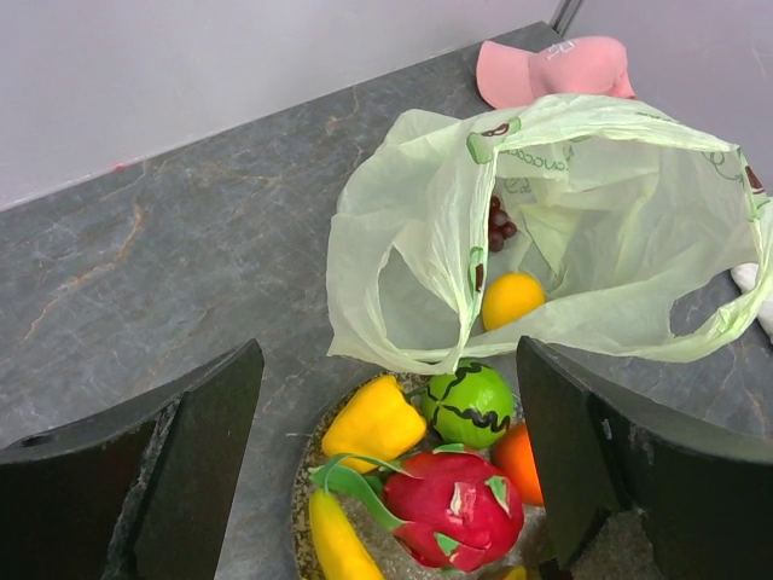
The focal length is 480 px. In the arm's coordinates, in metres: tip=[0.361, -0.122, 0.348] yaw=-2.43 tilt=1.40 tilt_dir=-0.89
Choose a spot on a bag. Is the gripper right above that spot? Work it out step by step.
Bag: pixel (411, 254)
Where the gripper would land: (342, 475)
Error right in the image ≈ 0.039 m
Error up in the image ≈ 0.140 m
Image right, in the arm's axes = (cos(yaw), sin(yaw)) = (cos(-2.43), sin(-2.43)) = (-0.757, -0.653)
Image up, in the arm's axes = (-sin(yaw), cos(yaw)) = (0.653, -0.757)
Move = error right × image right + error up × image up = 0.039 × (-0.757, -0.653) + 0.140 × (0.653, -0.757) = (0.062, -0.131) m
Goal = tip + move = (0.361, -0.122) + (0.062, -0.131) = (0.423, -0.253) m
Length of the move = √(0.062² + (-0.131)²) = 0.145 m
Lined up (within 0.02 m)? 0.145 ≥ 0.02, so no
